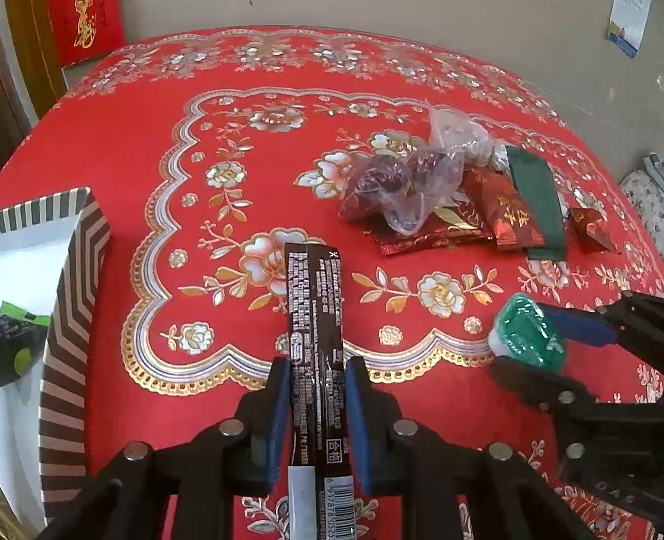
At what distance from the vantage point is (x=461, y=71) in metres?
0.431

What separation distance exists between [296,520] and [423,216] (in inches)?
6.14

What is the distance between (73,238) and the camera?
11.0 cm

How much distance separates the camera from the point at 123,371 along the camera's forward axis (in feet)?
0.390

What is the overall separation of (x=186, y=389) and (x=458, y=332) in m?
0.139

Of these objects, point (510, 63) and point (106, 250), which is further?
point (510, 63)

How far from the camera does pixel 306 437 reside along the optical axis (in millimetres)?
103

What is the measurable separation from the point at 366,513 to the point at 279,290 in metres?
0.114

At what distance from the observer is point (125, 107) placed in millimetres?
240

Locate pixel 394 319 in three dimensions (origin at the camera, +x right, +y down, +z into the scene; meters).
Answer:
(0.032, 0.025, 0.157)

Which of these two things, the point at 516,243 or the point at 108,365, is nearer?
the point at 108,365

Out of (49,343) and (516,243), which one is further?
(516,243)

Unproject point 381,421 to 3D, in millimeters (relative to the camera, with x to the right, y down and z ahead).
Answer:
(14, 42, 81)

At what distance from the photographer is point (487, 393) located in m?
0.142

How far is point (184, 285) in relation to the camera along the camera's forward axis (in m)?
0.148

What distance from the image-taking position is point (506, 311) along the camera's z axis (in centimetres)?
14.9

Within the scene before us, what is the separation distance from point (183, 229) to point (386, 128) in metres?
0.193

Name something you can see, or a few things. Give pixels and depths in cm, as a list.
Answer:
- dark snack bar (316, 343): 12.4 cm
